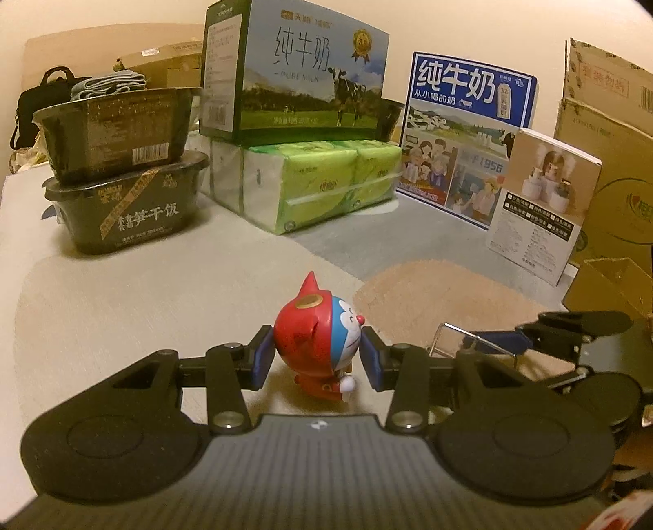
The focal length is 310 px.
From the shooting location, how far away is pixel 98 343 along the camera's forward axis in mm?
179

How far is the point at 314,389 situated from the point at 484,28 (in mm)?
1274

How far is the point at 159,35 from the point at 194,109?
46.73 inches

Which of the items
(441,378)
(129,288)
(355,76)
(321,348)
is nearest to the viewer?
(441,378)

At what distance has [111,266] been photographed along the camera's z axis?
0.26 meters

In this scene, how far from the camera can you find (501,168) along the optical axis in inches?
16.19

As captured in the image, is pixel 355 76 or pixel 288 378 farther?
pixel 355 76

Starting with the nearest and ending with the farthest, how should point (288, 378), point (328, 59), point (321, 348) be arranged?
point (321, 348)
point (288, 378)
point (328, 59)

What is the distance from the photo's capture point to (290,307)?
0.471 ft

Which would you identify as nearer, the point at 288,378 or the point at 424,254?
the point at 288,378

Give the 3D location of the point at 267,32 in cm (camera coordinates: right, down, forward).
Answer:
(-5.8, -25.8, 27.5)

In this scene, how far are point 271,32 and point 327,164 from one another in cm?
17.9

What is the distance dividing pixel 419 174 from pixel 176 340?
483 millimetres

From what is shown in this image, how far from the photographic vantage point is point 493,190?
43.5 cm

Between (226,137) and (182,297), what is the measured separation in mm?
209

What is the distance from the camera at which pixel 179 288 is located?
0.25 meters

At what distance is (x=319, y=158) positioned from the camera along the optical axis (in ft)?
1.12

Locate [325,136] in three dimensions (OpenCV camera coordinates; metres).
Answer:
(0.011, -0.176, 0.418)

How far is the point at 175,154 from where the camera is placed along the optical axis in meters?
0.31

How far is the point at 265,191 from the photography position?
0.34 metres

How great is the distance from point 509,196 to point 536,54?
0.86 metres

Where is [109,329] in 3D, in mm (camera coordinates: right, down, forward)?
(-163, 56, 193)

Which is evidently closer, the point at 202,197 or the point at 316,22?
the point at 316,22
